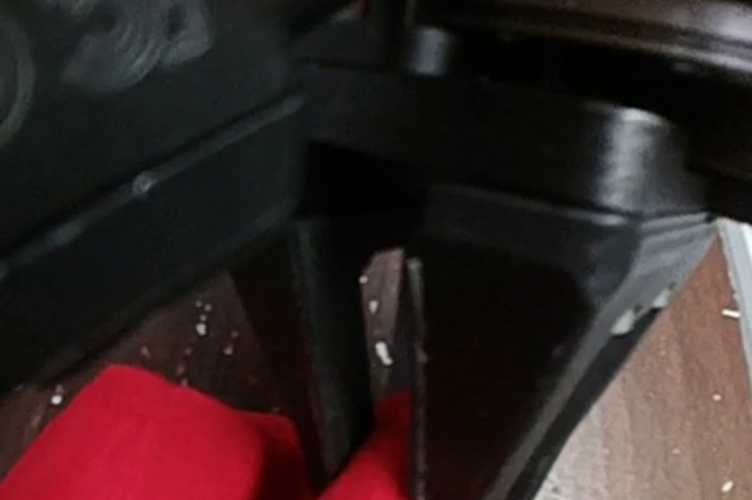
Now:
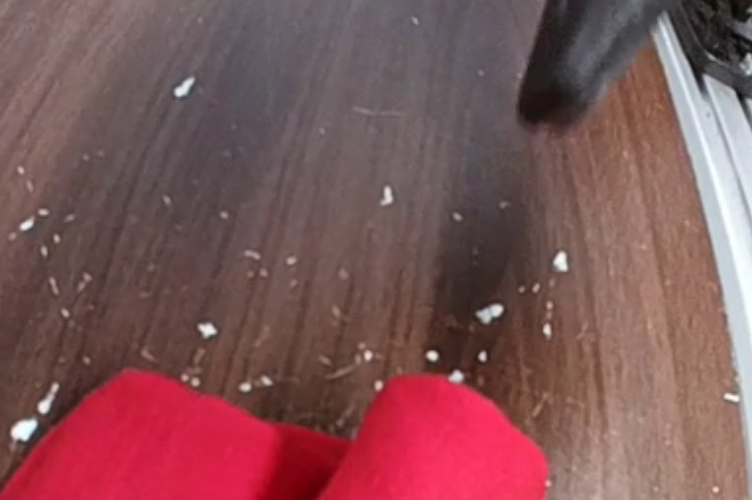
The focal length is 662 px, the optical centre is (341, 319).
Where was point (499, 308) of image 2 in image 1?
hidden
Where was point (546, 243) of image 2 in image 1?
hidden
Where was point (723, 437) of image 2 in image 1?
[723, 349]
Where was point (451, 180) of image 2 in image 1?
hidden
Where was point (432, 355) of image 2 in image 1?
hidden
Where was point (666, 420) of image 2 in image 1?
[660, 332]
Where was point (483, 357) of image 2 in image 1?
hidden
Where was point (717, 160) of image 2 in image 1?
hidden
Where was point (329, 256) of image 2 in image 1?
hidden
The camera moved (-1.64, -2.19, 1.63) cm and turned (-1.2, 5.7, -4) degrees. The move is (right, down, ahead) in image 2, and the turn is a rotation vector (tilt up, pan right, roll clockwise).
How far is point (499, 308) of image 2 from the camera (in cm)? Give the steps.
Match in image 1: hidden, so can't triangulate
Depth by eye ≈ 16.6 cm
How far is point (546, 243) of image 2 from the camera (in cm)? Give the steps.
Match in image 1: hidden, so can't triangulate
Depth by eye ≈ 18.3 cm
